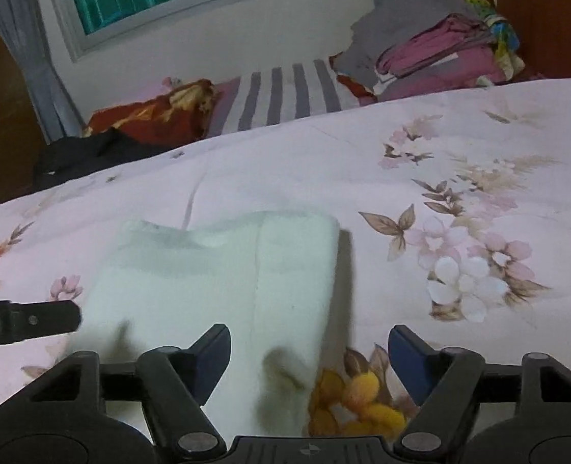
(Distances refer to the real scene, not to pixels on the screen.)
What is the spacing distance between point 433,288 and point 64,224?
0.44 m

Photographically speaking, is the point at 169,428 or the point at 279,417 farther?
the point at 279,417

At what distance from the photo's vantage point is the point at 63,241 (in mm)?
411

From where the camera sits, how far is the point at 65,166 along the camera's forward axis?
1.09 metres

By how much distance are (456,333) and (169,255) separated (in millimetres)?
243

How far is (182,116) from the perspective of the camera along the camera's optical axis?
116.9cm

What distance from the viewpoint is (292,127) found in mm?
478

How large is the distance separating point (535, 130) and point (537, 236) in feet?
0.62

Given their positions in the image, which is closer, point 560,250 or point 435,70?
point 560,250

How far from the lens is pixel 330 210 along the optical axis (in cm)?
34.0

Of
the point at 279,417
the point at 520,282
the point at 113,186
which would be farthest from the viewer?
the point at 113,186

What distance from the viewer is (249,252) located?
31.0cm

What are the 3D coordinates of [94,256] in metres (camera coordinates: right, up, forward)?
(-0.204, -0.025, 0.369)

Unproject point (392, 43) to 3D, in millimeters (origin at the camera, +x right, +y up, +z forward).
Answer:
(367, 667, 1183)

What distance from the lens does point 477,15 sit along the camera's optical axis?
40.72 inches

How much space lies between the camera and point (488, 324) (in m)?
0.22

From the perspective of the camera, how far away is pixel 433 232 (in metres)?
0.29

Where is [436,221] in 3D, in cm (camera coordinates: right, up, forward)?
(12.6, 0.9, 30.0)

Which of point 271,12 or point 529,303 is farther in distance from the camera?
point 271,12

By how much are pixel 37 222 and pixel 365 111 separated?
19.12 inches

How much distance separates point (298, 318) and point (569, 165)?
313 millimetres

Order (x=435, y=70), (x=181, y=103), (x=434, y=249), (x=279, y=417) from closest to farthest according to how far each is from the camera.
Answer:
(x=279, y=417), (x=434, y=249), (x=435, y=70), (x=181, y=103)

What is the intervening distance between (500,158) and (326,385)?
0.28 m
